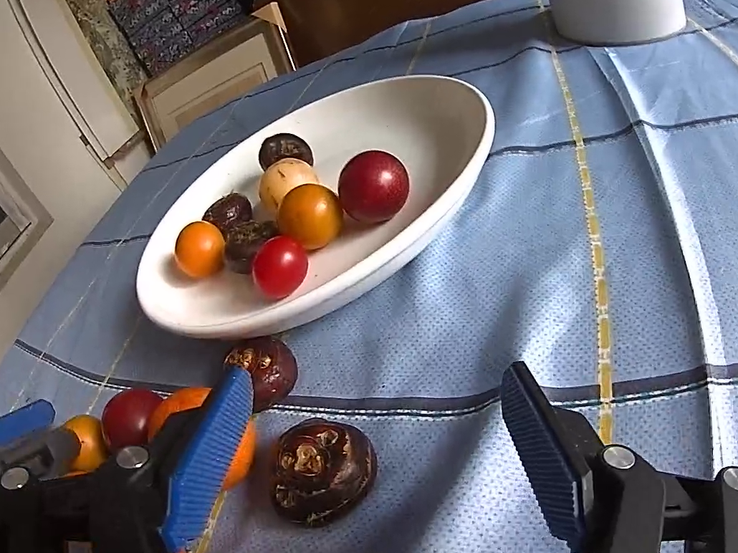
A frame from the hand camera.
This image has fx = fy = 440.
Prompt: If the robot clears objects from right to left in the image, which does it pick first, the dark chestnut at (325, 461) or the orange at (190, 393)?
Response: the dark chestnut

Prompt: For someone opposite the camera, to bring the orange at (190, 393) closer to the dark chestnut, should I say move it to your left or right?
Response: left

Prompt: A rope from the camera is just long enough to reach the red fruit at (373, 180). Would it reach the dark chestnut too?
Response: yes

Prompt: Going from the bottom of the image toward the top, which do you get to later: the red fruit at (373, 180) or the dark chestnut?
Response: the red fruit

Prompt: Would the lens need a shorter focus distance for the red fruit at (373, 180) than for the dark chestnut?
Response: no

